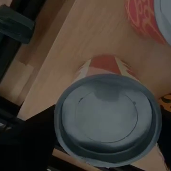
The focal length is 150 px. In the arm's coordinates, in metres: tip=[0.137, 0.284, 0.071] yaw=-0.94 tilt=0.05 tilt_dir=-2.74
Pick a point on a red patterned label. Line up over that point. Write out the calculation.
Red patterned label: at (143, 19)
Spot straight below the gripper: (108, 113)
Offset right in the image ≈ 0.022 m
Offset up in the image ≈ 0.062 m
Image right, in the arm's axes = (cos(yaw), sin(yaw)) = (cos(-0.94), sin(-0.94)) = (0.590, -0.808)
Image up, in the arm's axes = (-sin(yaw), cos(yaw)) = (0.808, 0.590)
Move = offset right × image right + offset up × image up = 0.022 × (0.590, -0.808) + 0.062 × (0.808, 0.590) = (0.063, 0.019) m
New position = tip + move = (0.137, 0.284) + (0.063, 0.019) = (0.200, 0.303) m
Length of the move = √(0.063² + 0.019²) = 0.066 m
Lined up before moving (within 0.02 m)? 0.066 ≥ 0.02, so no
